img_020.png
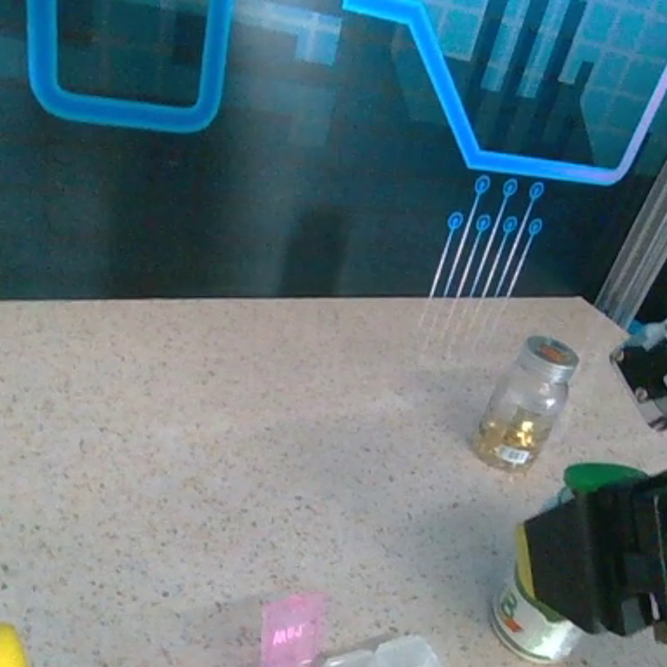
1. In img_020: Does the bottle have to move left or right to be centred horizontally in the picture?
left
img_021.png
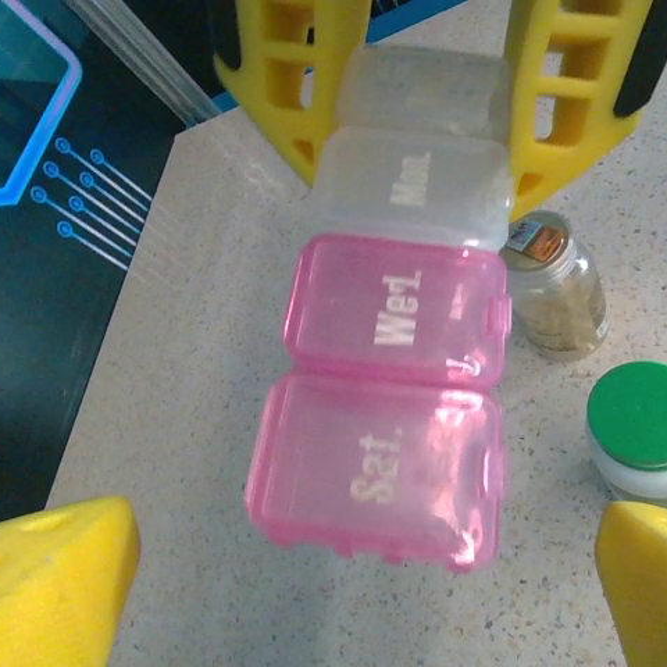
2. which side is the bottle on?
right
